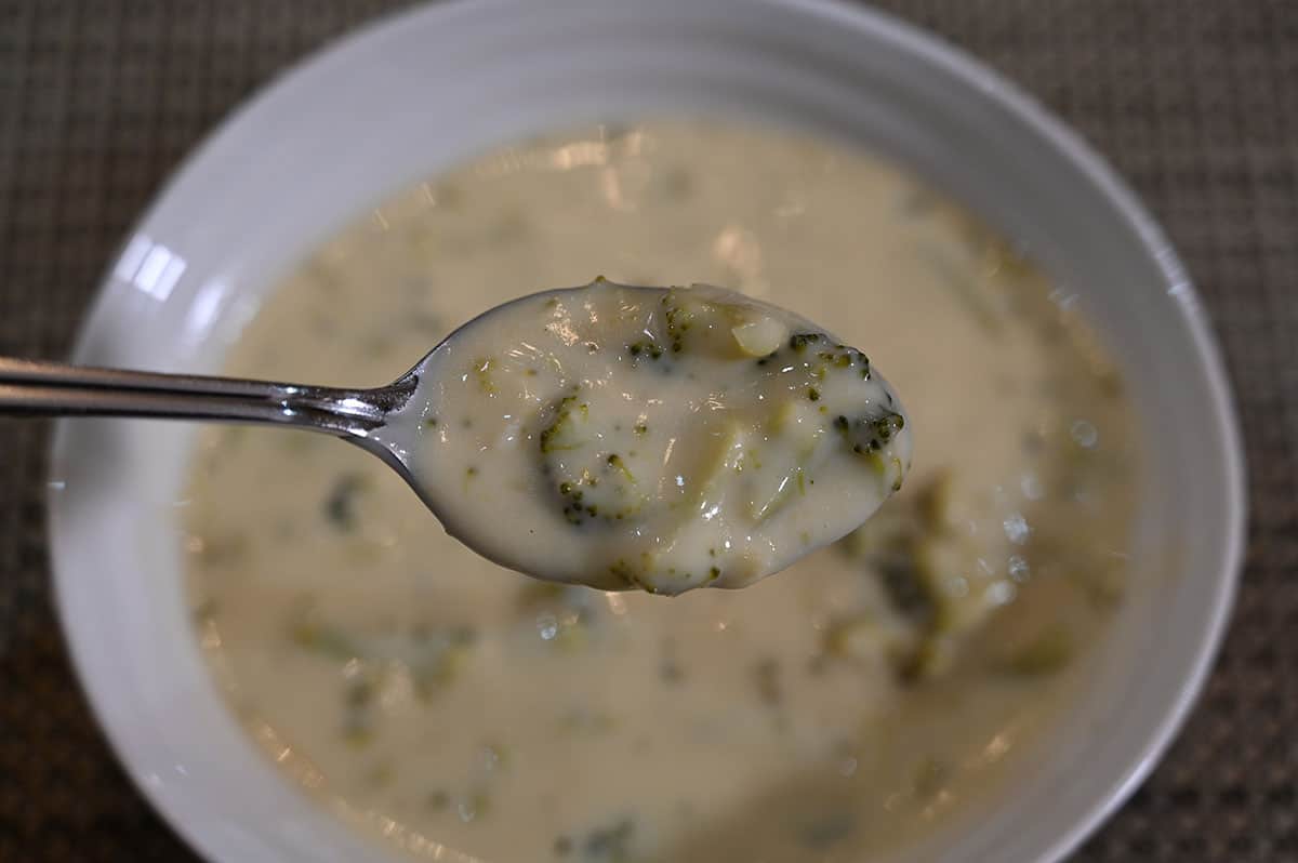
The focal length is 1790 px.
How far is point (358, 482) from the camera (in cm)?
28.0
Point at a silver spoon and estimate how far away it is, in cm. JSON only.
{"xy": [532, 532], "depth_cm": 22.3}
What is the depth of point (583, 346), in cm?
22.7
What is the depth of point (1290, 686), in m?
0.28
